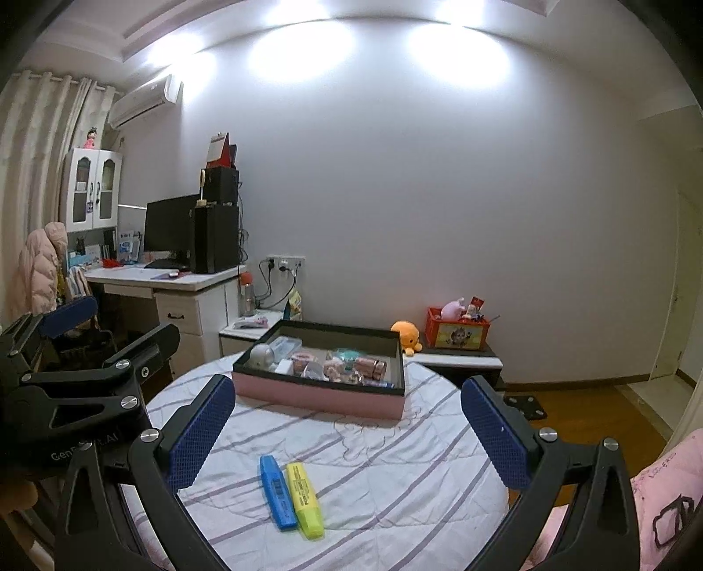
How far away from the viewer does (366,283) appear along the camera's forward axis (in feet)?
5.04

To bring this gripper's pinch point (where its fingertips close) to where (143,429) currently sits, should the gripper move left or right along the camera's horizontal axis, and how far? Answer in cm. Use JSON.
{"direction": "left", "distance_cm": 7.4}

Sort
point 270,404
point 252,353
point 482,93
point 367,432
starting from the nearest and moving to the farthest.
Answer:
point 367,432
point 270,404
point 252,353
point 482,93

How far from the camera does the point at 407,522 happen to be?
206 millimetres

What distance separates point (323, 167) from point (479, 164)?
0.90m

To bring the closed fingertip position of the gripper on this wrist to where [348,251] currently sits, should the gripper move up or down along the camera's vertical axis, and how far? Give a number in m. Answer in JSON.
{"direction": "up", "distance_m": 0.318}

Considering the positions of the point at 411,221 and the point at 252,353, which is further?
the point at 411,221

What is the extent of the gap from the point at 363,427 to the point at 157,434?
1.145 ft

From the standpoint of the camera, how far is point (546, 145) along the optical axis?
114.0 cm

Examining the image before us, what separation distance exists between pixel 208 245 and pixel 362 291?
887 millimetres

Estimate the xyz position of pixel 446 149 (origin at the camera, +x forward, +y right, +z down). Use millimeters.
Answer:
(1274, 564, -854)

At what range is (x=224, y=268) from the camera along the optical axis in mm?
1397

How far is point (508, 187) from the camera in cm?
127.1

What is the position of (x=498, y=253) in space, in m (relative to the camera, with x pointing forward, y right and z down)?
(1.381, 0.887, -0.277)

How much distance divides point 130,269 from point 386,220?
5.571 ft

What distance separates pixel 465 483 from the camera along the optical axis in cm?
25.0

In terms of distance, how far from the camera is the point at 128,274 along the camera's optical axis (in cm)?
126.6

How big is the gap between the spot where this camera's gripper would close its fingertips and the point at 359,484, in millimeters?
221

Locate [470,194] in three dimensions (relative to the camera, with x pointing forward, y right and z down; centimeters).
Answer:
(132.2, 69.9, -60.0)

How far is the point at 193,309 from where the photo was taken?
1.12 m

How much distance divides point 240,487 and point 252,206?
156.3 cm

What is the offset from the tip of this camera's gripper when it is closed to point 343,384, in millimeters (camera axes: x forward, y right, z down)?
(255, -5, 85)

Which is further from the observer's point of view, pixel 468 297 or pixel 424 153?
pixel 468 297

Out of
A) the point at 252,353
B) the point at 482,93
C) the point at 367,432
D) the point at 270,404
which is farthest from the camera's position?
the point at 482,93

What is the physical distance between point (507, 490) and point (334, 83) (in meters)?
1.87

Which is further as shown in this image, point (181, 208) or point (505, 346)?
point (505, 346)

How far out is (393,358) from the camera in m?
0.58
